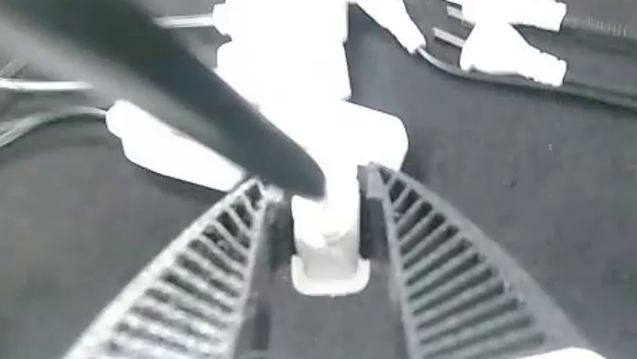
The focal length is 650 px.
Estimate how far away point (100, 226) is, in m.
0.254
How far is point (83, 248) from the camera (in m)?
0.251
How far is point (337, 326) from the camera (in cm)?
21.9
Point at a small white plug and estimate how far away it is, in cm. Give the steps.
Location: (496, 50)
Endpoints: (465, 44), (565, 62)
Size in the image = sqrt((565 - 465)^2 + (62 - 44)^2) = 102 px
Physical size: about 3.9 cm
Distance = focal length * physical size / size in the image = 650 * 3.9 / 102 = 24.9 cm
